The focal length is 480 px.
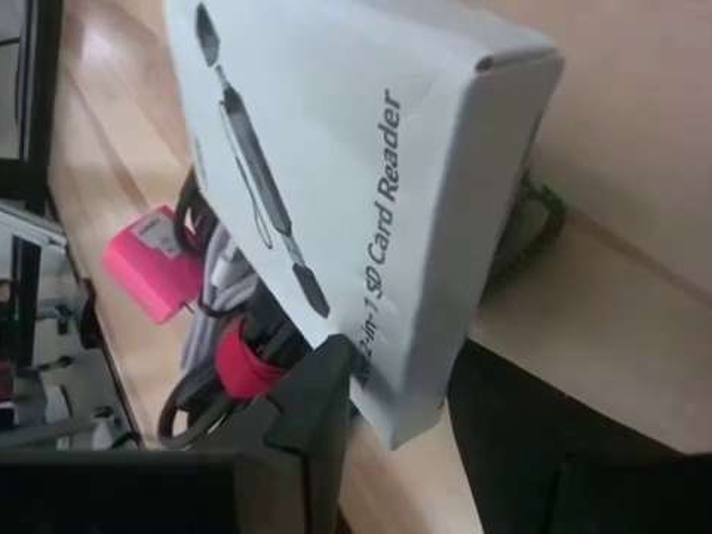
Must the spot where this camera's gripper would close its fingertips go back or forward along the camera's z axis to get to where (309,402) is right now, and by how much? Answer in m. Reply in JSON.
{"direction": "back", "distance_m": 0.037}

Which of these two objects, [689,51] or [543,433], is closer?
[543,433]

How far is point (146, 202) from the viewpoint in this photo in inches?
11.89

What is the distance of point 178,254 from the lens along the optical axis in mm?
204

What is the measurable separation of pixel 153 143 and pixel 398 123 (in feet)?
0.867

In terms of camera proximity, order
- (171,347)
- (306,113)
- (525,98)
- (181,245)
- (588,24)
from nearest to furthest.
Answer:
(525,98)
(306,113)
(588,24)
(181,245)
(171,347)

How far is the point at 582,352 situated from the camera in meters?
0.105

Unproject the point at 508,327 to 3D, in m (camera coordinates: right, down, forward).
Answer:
(0.037, 0.015, 0.119)

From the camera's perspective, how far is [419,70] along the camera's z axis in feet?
0.185

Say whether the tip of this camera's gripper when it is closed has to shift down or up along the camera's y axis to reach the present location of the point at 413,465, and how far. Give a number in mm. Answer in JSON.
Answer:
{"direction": "down", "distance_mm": 39}

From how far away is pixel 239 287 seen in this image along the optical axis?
0.180m

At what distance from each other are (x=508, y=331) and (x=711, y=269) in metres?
0.044

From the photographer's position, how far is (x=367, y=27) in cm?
6.3

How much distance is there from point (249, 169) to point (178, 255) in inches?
4.13

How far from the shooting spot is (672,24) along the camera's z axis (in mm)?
91

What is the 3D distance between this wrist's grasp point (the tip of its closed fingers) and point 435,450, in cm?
4.4

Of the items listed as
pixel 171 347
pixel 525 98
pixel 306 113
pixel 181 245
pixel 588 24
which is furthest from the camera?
pixel 171 347

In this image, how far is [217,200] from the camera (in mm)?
143

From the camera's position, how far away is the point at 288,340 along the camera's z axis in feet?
0.514

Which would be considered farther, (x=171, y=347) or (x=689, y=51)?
(x=171, y=347)

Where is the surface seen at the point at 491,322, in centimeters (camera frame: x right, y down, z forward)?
(3.4, 1.4, 12.2)

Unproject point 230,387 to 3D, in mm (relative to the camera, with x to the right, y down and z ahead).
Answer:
(-44, 42, 169)

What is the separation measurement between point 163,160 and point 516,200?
0.226m

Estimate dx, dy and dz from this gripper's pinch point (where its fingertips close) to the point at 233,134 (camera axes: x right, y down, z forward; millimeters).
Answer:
(-39, -51, 4)

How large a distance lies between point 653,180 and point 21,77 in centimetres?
59.0

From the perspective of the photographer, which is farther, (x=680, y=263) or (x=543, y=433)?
(x=680, y=263)

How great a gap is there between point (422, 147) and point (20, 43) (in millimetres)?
587
